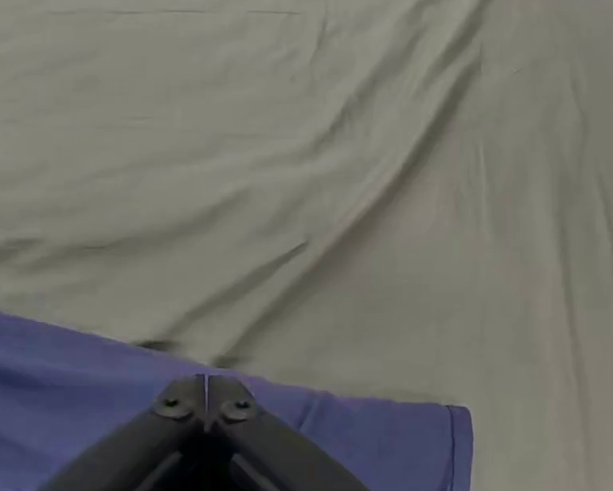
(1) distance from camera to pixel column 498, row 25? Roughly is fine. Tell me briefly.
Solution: Roughly 548 millimetres.
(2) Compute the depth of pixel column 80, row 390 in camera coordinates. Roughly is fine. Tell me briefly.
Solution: 245 millimetres.
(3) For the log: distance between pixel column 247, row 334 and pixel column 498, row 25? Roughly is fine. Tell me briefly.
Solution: 534 millimetres or so.
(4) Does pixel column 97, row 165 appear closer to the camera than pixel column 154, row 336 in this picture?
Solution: no
